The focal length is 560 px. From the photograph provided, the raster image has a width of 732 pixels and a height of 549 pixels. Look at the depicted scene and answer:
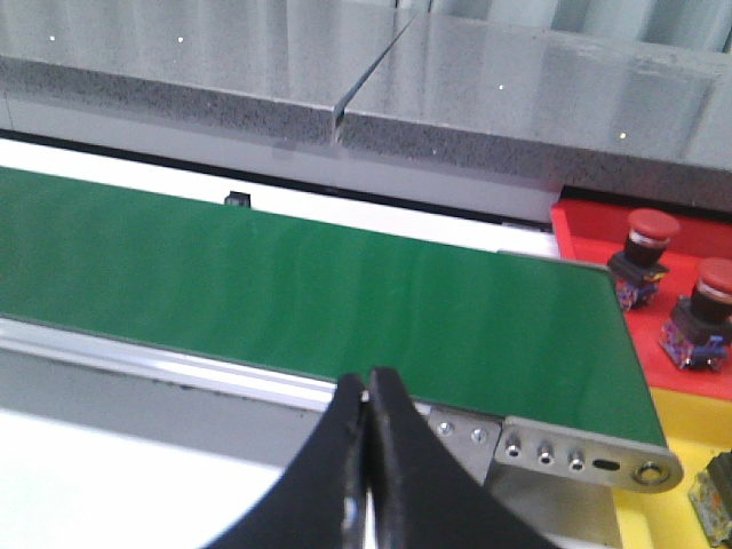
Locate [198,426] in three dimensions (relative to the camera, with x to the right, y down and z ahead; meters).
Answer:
(-0.087, 0.088, 0.302)

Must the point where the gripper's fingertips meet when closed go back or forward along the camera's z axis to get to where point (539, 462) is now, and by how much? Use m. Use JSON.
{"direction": "forward", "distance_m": 0.144}

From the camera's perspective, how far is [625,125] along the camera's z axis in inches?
22.30

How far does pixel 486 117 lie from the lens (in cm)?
54.9

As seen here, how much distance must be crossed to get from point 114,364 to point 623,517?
0.260 m

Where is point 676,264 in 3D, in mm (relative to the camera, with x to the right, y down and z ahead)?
(290, 3, 526)

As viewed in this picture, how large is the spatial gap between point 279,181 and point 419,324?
1.085 ft

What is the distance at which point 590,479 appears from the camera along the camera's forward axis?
0.265m

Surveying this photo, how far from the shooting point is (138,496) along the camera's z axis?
28.8 centimetres

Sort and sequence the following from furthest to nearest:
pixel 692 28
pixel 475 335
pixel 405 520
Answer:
pixel 692 28, pixel 475 335, pixel 405 520

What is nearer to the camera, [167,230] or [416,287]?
[416,287]

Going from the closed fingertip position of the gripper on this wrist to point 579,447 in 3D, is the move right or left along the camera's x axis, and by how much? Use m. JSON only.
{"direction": "right", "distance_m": 0.095}

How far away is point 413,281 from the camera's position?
0.346 meters

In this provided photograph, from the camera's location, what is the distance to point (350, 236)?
15.07 inches

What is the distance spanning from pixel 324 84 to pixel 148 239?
0.304 m

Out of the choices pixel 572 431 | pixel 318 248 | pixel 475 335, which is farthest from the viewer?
pixel 318 248

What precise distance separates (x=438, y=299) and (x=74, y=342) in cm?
19.7

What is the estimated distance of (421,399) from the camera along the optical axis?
26.5 centimetres

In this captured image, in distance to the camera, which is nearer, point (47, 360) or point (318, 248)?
point (47, 360)

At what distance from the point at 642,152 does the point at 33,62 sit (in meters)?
0.585

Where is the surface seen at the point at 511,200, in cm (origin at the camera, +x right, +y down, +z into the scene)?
(14.7, -6.0, 55.7)

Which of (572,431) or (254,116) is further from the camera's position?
(254,116)

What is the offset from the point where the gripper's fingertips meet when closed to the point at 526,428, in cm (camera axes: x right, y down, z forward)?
(7.2, 4.4, 14.1)

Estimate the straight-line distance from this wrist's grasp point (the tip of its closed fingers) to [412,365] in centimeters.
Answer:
17.1

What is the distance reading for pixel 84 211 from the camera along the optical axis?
0.380m

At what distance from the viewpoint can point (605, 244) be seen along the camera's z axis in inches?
21.53

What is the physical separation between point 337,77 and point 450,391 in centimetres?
43.8
